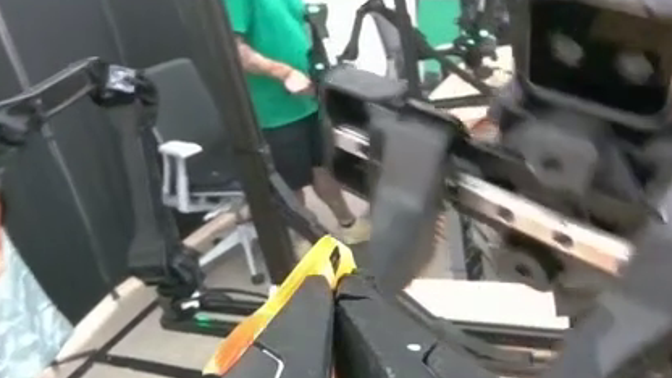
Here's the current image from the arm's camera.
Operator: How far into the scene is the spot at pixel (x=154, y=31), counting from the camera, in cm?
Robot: 300.8 cm
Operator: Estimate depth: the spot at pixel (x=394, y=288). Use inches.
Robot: 6.6 in
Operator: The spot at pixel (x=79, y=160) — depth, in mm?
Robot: 2711 mm
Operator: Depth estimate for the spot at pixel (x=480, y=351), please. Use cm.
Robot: 62.5 cm
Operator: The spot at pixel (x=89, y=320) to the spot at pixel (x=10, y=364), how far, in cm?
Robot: 49.2 cm
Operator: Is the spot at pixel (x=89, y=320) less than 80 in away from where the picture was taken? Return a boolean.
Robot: false
